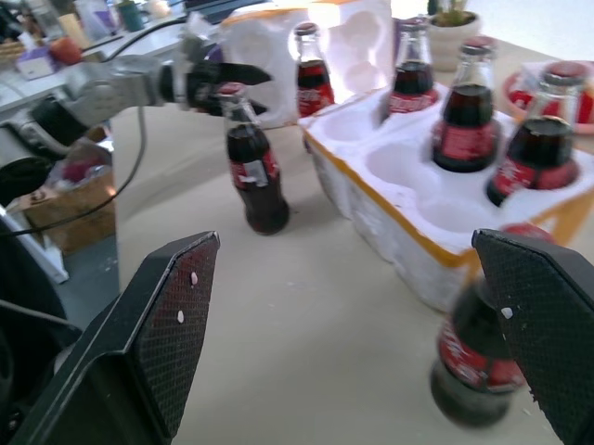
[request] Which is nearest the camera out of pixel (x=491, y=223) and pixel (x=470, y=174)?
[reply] Pixel (x=491, y=223) is nearer.
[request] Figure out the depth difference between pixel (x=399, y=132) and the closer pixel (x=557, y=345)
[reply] Estimated 32.0 centimetres.
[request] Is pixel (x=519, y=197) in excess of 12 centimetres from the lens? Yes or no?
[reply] yes
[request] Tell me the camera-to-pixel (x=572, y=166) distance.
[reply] Close to 28.2 centimetres.
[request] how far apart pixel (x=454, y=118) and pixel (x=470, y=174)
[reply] They're about 5.8 centimetres apart.
